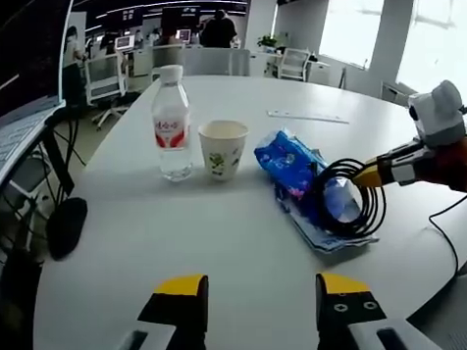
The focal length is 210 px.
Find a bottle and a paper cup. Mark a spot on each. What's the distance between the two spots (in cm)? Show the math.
Bottle: at (170, 106), depth ≈ 23.7 cm
Paper cup: at (229, 145), depth ≈ 28.4 cm
Offset across the image ≈ 8.7 cm
Depth offset = 28.4 − 23.7 = 4.7 cm
Straight-line distance = √(offset across the image² + depth offset²) = √(8.7² + 4.7²) = 9.9 cm
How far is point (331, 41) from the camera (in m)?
3.474
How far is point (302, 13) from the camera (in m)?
4.082
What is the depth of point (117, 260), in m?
0.190
